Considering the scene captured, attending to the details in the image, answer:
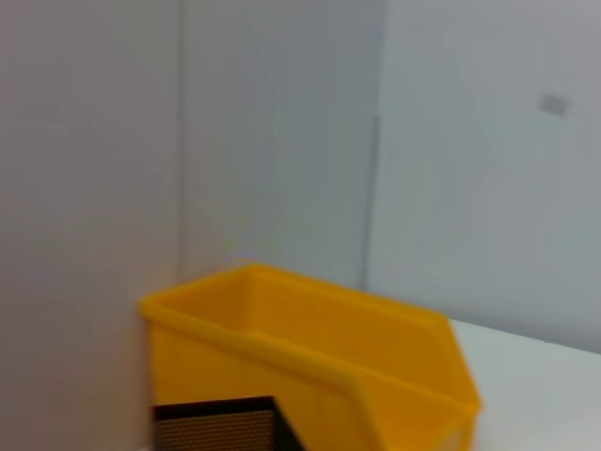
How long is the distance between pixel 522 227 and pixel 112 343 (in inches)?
21.04

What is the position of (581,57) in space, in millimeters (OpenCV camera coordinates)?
(300, -180, 807)

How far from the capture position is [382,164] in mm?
925

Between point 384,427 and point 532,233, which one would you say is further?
point 532,233

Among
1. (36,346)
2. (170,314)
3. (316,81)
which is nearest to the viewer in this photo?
(36,346)

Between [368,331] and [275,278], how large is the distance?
97mm

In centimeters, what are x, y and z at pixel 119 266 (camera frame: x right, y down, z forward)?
(-12.6, 2.8, 51.4)

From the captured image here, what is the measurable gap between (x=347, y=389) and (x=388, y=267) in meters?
0.52

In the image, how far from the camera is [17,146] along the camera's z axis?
16.50 inches

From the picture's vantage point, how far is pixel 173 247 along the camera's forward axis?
0.57 metres

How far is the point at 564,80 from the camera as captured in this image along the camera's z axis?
819 millimetres

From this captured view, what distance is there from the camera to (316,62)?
73.7 cm

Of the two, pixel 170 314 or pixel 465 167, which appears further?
pixel 465 167

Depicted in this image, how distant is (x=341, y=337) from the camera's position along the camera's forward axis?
23.56 inches

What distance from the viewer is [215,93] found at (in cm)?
58.4

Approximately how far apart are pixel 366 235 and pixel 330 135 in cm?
19.8

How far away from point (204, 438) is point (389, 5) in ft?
2.02

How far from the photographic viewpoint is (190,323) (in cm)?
50.9

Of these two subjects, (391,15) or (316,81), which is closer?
(316,81)

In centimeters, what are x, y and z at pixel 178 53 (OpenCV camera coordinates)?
(-8.7, -12.3, 53.4)

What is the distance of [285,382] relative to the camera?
47.7 cm

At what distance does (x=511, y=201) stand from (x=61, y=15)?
0.59 meters

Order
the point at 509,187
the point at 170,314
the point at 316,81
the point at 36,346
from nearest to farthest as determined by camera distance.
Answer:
the point at 36,346 < the point at 170,314 < the point at 316,81 < the point at 509,187
